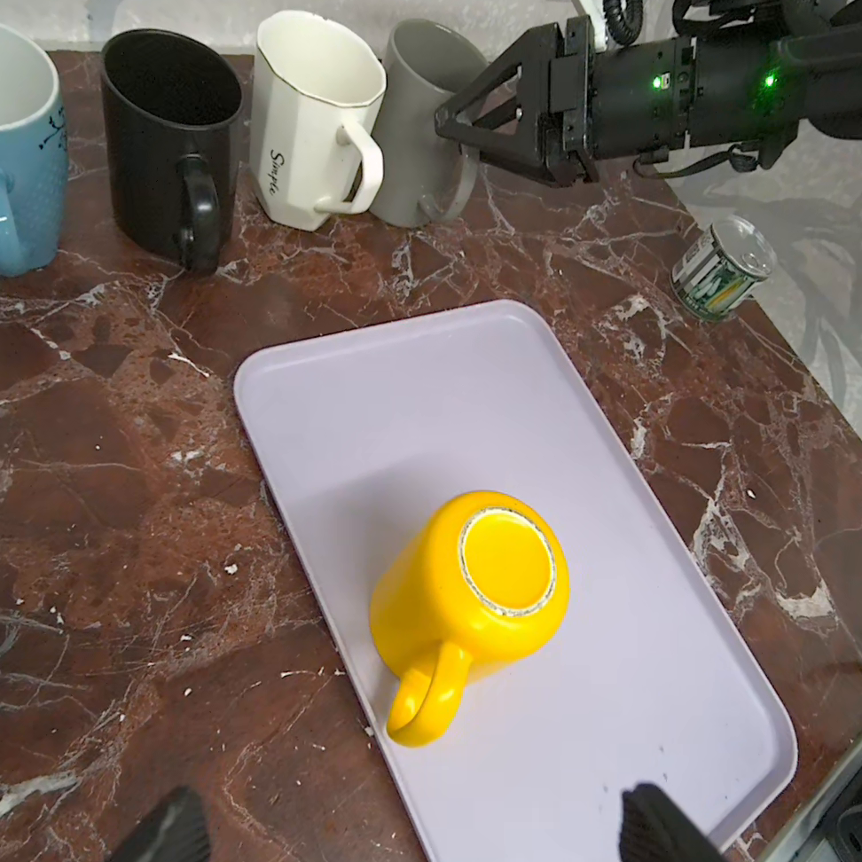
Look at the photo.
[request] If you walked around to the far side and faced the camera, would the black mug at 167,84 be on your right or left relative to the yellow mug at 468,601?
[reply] right
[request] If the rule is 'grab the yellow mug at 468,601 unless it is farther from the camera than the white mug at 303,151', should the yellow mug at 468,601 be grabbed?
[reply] yes
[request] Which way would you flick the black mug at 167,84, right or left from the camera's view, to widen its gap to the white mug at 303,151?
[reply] left
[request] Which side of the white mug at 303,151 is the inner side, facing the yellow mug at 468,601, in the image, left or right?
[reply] right
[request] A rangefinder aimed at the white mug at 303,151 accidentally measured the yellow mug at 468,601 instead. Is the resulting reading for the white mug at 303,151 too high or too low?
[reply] too low
